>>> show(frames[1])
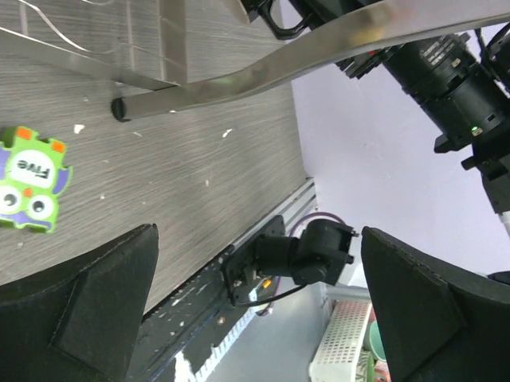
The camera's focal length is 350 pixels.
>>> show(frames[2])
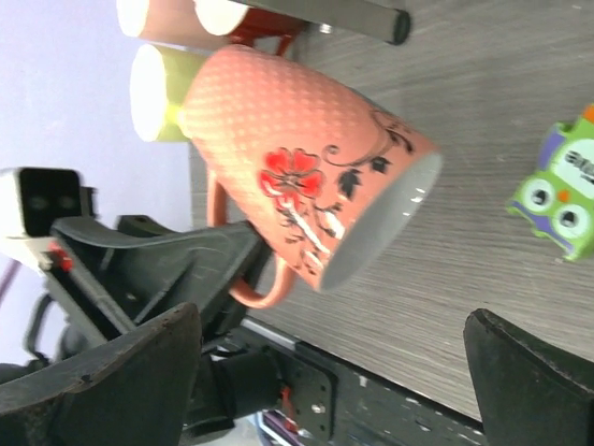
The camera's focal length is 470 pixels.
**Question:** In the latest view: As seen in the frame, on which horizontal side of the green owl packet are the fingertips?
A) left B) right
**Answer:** A) left

